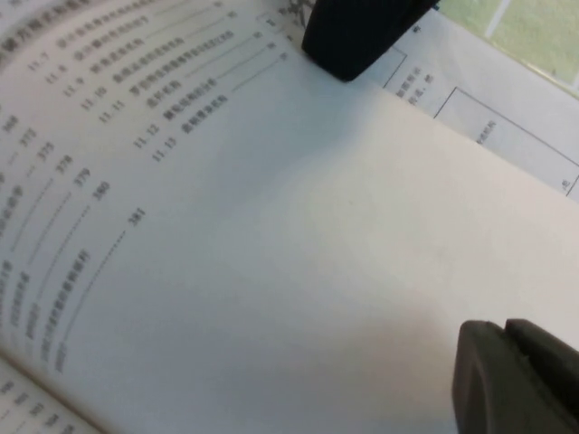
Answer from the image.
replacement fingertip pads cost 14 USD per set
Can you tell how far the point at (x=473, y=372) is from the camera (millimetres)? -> 100 millimetres.
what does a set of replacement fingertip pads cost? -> A set costs 14 USD.
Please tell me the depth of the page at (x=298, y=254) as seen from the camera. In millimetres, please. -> 150 millimetres.
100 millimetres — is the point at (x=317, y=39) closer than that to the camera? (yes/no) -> No.
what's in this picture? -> A close-up of an open book or printed document with a mostly blank page and lines of Chinese text with numbers, with two dark gripper-like parts at the edges.
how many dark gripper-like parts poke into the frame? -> There are two.
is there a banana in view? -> No, no banana.
